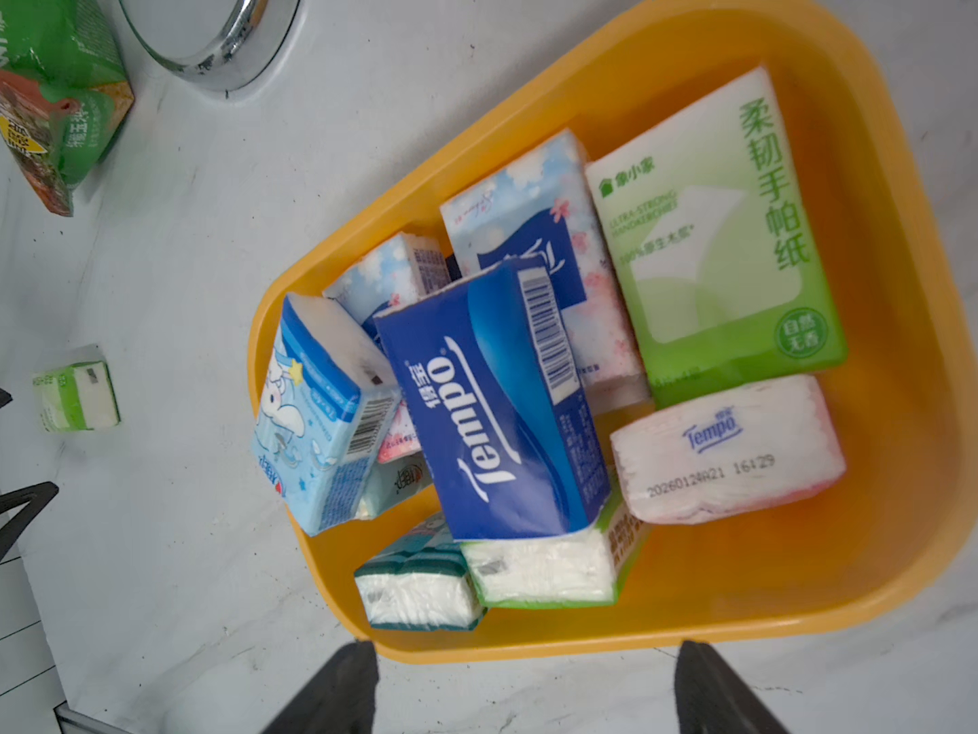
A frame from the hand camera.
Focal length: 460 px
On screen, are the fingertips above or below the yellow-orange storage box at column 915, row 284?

below

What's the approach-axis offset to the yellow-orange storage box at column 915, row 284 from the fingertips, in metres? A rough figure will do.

0.05 m

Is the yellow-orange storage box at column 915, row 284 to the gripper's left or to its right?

right

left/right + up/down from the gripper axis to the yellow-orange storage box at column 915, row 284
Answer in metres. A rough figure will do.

right by 0.09 m; up by 0.06 m

